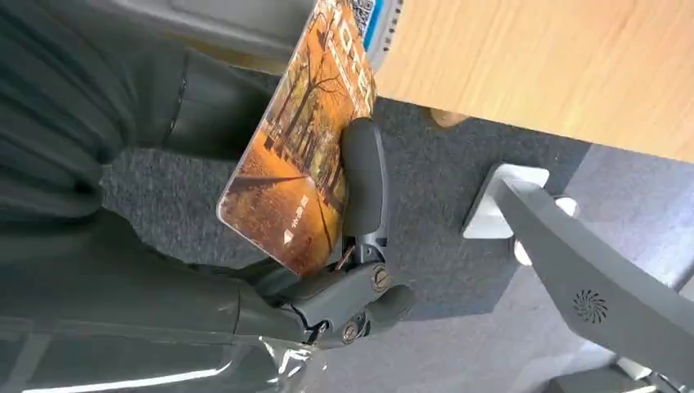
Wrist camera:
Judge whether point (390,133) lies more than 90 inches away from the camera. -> No.
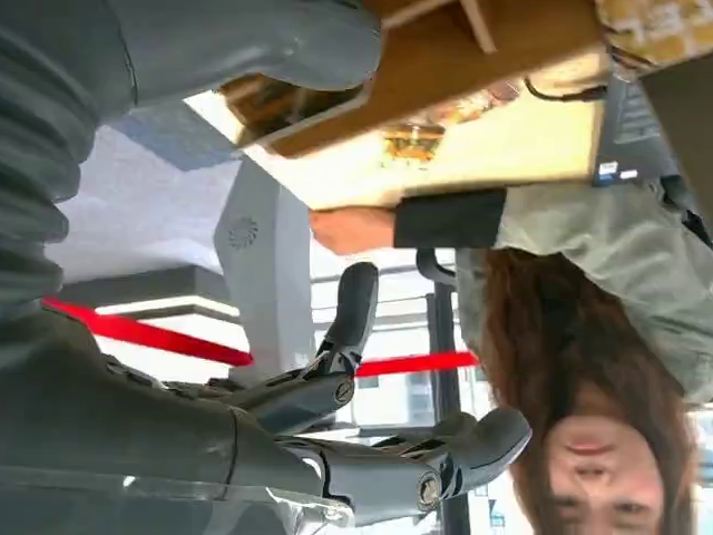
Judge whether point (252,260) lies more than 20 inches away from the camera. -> Yes.
